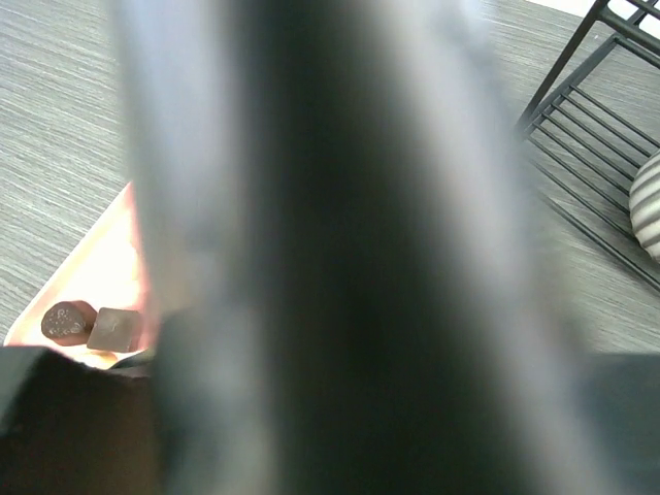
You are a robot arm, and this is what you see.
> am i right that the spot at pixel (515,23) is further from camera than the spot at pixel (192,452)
Yes.
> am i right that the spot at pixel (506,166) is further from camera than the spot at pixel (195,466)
Yes.
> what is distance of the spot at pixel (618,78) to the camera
13.5 inches.
